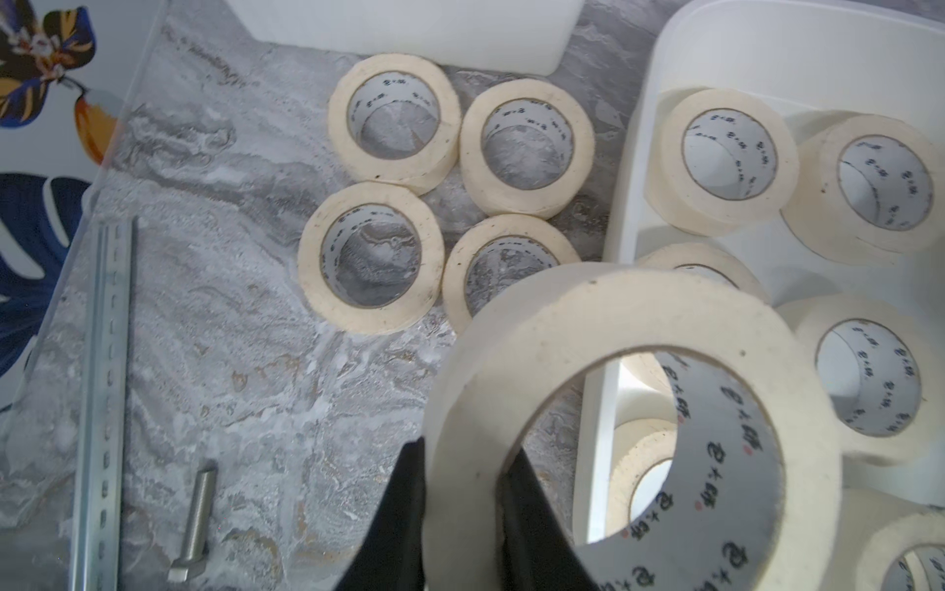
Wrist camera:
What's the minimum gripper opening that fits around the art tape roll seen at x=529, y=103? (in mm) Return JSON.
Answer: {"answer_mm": 113}
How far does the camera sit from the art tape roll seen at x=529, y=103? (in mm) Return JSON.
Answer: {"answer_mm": 292}
